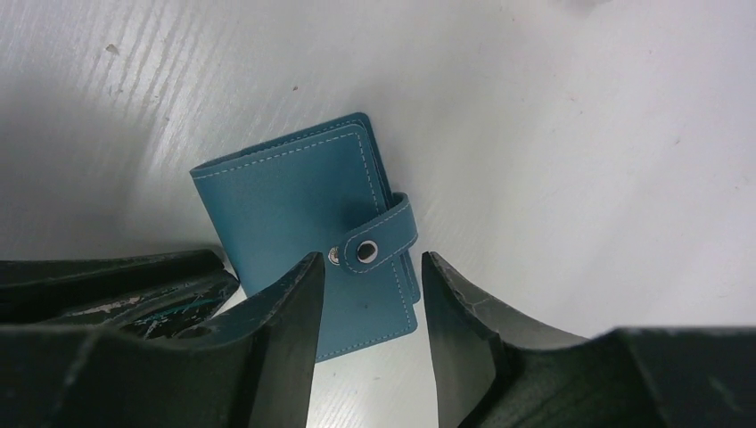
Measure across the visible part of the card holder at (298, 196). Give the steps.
Actual size ≈ 8.0 cm
Edge pixels: (237, 272), (411, 211)
Size in the image = √((411 - 237)² + (272 - 211)²) = 184 px
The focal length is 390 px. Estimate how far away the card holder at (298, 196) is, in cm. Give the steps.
Distance = focal length × actual size / size in the image = 390 × 8.0 / 184 = 17.0 cm
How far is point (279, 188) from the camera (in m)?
0.160
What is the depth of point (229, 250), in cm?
16.5
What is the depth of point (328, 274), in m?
0.174
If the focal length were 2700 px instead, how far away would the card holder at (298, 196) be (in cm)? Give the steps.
Distance = focal length × actual size / size in the image = 2700 × 8.0 / 184 = 117.4 cm
